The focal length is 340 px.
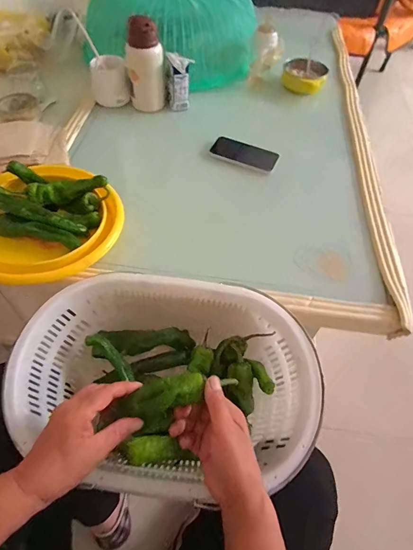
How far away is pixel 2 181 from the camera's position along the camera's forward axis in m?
0.611

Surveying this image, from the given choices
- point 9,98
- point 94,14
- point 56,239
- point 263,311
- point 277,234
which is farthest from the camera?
point 94,14

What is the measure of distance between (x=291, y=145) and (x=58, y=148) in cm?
55.0

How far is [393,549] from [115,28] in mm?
1426

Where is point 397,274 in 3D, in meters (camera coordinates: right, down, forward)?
(0.313, -0.001, 0.564)

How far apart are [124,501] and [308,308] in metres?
0.517

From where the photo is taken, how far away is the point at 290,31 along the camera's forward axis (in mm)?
1104

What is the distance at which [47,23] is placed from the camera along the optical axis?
2.899 ft

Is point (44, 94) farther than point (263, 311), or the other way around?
point (44, 94)

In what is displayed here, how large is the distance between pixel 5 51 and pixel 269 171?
0.714 meters

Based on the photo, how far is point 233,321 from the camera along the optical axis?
0.541m

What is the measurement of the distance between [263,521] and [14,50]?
1.076 metres

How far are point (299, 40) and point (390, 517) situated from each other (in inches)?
54.79

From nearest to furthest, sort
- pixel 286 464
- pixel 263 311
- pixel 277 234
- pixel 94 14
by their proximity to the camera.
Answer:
pixel 286 464, pixel 263 311, pixel 277 234, pixel 94 14

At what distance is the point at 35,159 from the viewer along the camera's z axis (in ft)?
2.236

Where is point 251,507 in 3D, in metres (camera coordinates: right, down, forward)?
(0.043, 0.221, 0.327)

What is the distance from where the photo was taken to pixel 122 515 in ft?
2.150

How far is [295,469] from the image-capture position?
0.388 meters

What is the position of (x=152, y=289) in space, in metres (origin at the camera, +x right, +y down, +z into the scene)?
(-0.083, 0.022, 0.526)

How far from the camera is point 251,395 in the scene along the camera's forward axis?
1.733 ft

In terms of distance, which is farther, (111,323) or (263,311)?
(111,323)

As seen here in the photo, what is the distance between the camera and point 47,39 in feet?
2.935

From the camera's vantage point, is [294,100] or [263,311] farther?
[294,100]
